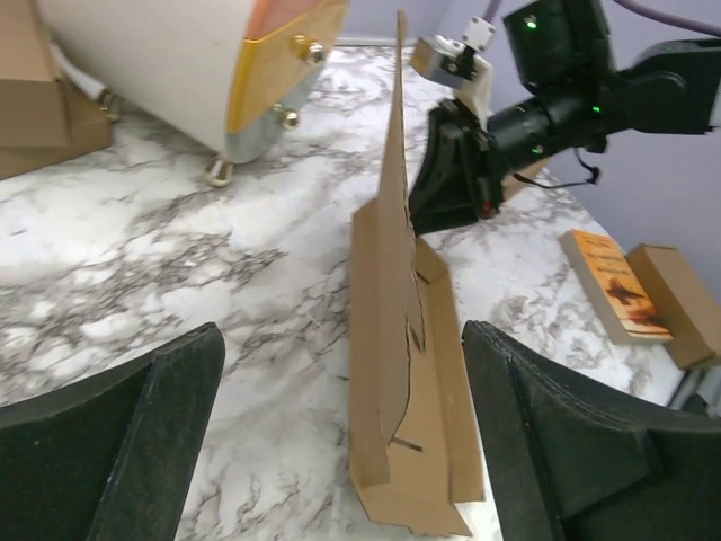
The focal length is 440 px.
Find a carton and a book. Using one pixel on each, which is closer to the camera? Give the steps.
Carton: at (34, 118), depth ≈ 33.1 cm
Book: at (622, 303), depth ≈ 59.8 cm
Comparison: 33.1 < 59.8
Closer: carton
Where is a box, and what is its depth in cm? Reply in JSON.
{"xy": [414, 427], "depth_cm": 37.8}
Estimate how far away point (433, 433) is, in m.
0.388
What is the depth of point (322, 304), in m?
0.421
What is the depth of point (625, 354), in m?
0.573
